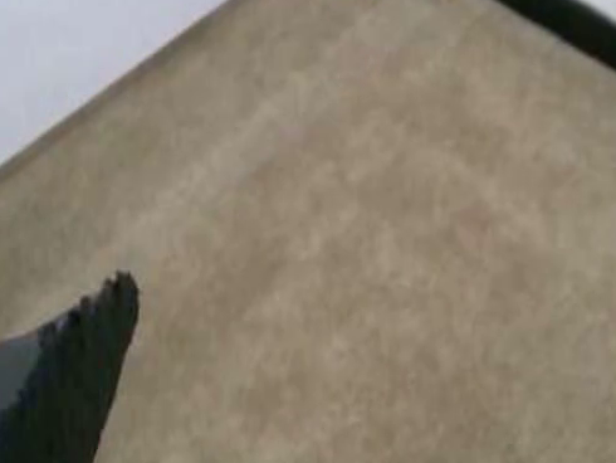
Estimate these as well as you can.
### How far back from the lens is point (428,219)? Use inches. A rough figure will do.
28 inches, roughly.

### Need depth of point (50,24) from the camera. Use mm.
It's about 705 millimeters away.

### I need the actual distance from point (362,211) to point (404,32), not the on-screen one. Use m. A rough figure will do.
roughly 0.28 meters

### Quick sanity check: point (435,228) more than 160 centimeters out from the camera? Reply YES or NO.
NO

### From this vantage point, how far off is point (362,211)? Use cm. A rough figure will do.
71 centimeters or so.

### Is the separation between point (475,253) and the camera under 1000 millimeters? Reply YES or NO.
YES

